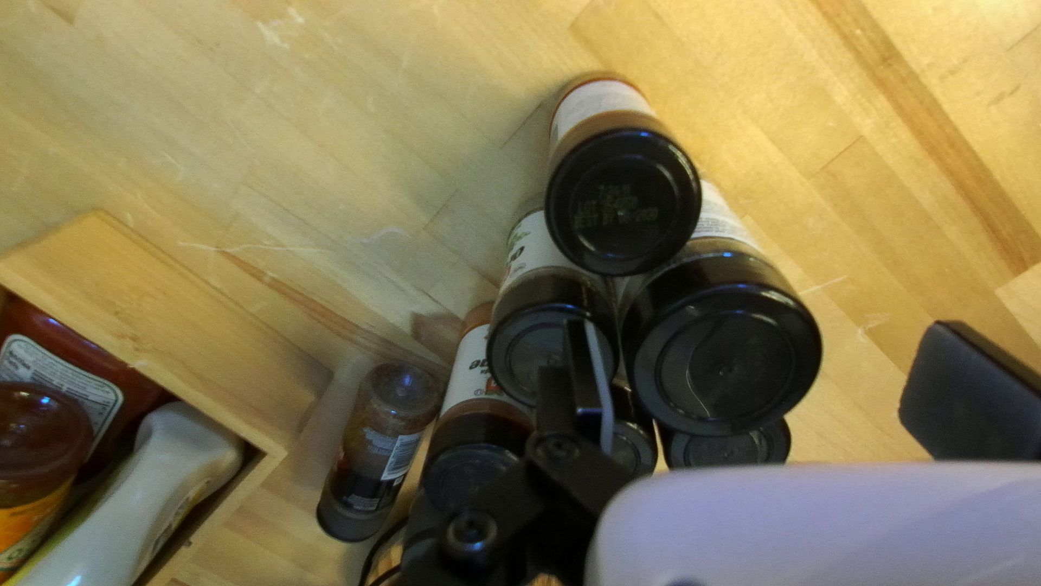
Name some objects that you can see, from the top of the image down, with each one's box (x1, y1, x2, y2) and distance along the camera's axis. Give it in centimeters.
- pepper grinder bottle: [545, 73, 701, 276]; 15.8 cm
- spice jar with black lid: [616, 182, 821, 436]; 16.0 cm
- pepper grinder bottle: [487, 208, 619, 406]; 18.7 cm
- wooden box: [0, 211, 330, 586]; 26.2 cm
- brown bottle: [0, 296, 175, 479]; 27.0 cm
- brown bottle: [422, 303, 534, 511]; 21.5 cm
- pepper grinder bottle: [317, 361, 444, 542]; 29.4 cm
- brown bottle: [0, 383, 93, 583]; 24.6 cm
- white plastic bottle: [5, 402, 244, 586]; 25.9 cm
- spice jar with black lid: [662, 418, 791, 469]; 20.2 cm

